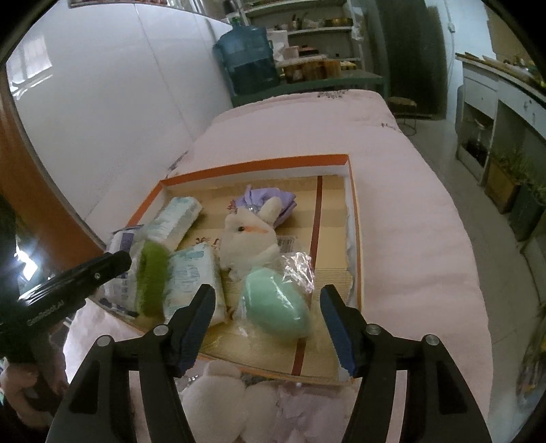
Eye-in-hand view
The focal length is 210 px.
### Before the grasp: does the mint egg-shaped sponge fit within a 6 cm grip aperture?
Yes.

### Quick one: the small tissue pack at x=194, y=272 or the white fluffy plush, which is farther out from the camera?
The small tissue pack.

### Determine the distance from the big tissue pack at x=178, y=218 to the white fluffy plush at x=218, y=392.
~19 cm.

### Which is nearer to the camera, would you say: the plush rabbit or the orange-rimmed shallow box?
The plush rabbit.

